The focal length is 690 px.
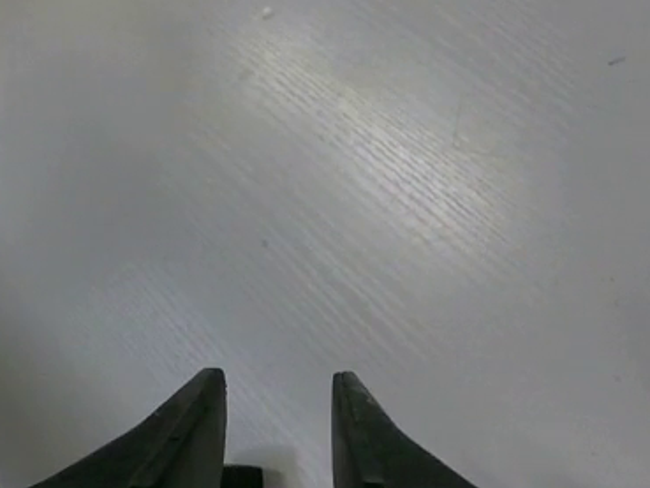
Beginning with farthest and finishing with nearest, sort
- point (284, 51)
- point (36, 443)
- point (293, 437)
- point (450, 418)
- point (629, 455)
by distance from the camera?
1. point (36, 443)
2. point (284, 51)
3. point (293, 437)
4. point (450, 418)
5. point (629, 455)

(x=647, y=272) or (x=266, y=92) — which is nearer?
(x=647, y=272)

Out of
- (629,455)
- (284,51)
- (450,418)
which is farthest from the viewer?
(284,51)

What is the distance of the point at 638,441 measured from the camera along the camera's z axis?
251mm

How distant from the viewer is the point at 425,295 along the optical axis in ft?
0.937

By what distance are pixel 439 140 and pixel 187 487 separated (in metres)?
0.217

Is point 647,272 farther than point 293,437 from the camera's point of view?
No

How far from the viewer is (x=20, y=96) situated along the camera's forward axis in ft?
1.233

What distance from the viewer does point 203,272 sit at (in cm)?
32.3

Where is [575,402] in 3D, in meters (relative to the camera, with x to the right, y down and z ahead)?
(0.095, 0.060, 0.261)

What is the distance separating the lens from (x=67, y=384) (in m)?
0.342

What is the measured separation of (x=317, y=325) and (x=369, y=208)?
55 mm

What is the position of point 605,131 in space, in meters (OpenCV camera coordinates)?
(0.107, -0.043, 0.270)

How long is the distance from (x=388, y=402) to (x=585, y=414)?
0.251ft

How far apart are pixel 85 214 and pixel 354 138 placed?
0.479 feet

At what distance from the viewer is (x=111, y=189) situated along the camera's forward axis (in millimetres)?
347

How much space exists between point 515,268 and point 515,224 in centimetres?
1.7

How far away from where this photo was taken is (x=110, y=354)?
13.21 inches

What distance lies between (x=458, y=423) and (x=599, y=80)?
0.144 metres

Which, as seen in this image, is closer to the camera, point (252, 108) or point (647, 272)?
point (647, 272)

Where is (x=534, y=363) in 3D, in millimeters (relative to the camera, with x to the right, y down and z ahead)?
(81, 47, 268)

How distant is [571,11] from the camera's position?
281mm

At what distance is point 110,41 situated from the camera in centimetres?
35.9
